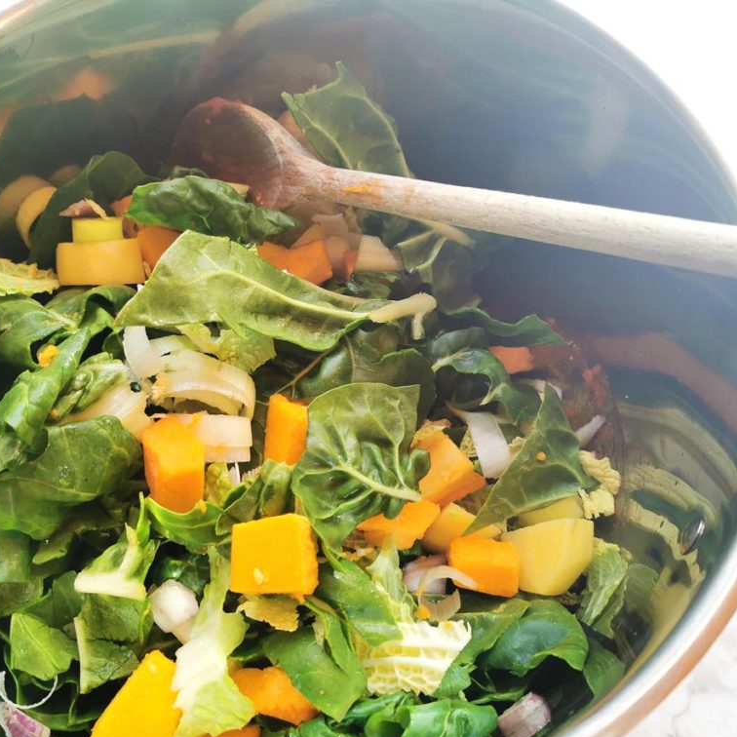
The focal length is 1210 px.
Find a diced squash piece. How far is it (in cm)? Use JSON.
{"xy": [174, 464], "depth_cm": 33.6}
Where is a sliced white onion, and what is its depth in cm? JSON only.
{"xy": [206, 382], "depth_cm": 35.2}
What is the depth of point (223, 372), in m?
0.354
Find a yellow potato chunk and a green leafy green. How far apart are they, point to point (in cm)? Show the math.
Yellow potato chunk: at (552, 554), depth ≈ 34.4 cm
Green leafy green: at (242, 295), depth ≈ 35.1 cm
Gap across the image ≈ 11.6 cm
Depth gap = 35.1 - 34.4 = 0.7 cm
Straight-line distance = √(gap across the image² + depth gap²) = √(11.6² + 0.7²) = 11.6 cm
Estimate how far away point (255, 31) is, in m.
0.364
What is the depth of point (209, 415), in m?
0.350
